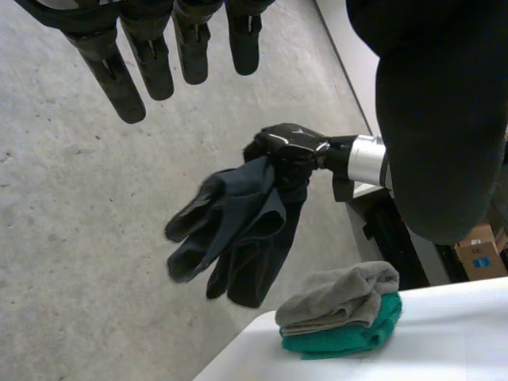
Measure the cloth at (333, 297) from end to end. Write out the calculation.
Actual size ~ 21.9 cm
Endpoints: (282, 304), (394, 291)
Size in the image = sqrt((394 - 282)**2 + (304 - 291)**2) = 113 px
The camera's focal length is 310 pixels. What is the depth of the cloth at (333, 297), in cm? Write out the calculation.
Depth = focal length * actual size / size in the image = 310 * 21.9 / 113 = 60.1 cm
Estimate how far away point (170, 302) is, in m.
0.722
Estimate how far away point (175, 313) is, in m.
0.722
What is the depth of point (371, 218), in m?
1.873
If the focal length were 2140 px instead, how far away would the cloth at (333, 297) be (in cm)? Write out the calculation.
Depth = focal length * actual size / size in the image = 2140 * 21.9 / 113 = 414.7 cm
